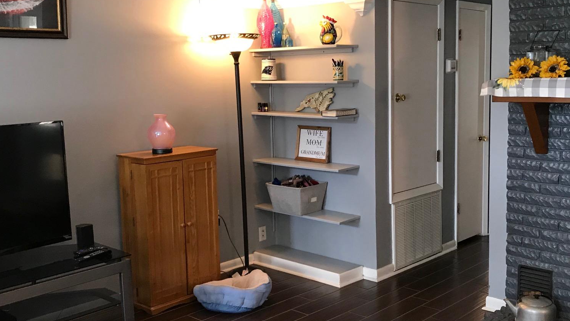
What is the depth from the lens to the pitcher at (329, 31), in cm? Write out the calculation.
Edge pixels: (328, 16), (328, 44)
Actual size across the view ~ 20.3 cm
Size in the image = 44 - 16 = 28 px
Focal length ~ 620 px
Depth = focal length * actual size / size in the image = 620 * 20.3 / 28 = 449.5 cm
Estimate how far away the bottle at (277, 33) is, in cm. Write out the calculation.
Edge pixels: (278, 23), (276, 47)
Actual size across the view ~ 18.3 cm
Size in the image = sqrt((278 - 276)**2 + (47 - 23)**2) = 24 px
Depth = focal length * actual size / size in the image = 620 * 18.3 / 24 = 472.8 cm
